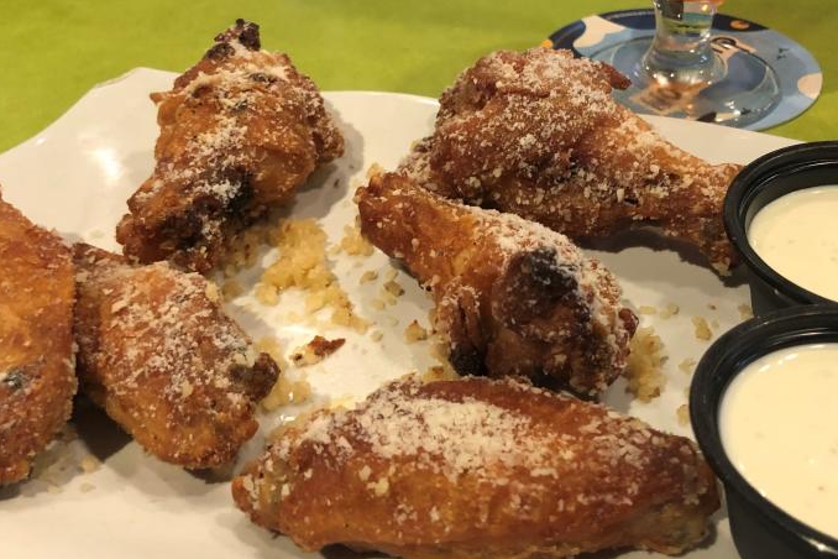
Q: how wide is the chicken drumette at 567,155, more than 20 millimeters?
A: yes
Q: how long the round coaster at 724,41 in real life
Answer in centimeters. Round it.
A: 9 centimeters
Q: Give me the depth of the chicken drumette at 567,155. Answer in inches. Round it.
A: 13 inches
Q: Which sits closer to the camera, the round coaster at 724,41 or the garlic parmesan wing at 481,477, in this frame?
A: the garlic parmesan wing
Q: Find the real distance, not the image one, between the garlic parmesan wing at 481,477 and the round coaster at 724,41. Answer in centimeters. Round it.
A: 23 centimeters
